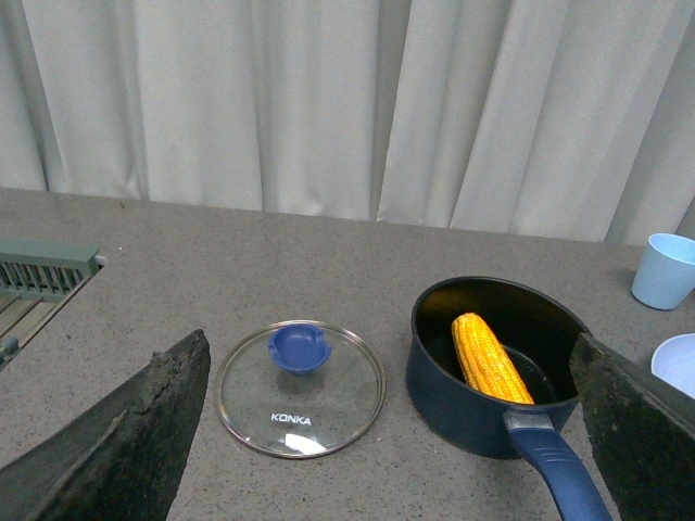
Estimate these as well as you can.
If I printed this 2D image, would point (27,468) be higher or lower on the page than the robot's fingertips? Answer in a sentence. Point (27,468) is lower in the 2D image.
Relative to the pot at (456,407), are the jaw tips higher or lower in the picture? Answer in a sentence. In the picture, the jaw tips appear higher than the pot at (456,407).
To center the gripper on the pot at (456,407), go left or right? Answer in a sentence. Pretty sure it's right.
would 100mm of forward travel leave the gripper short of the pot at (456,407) Yes
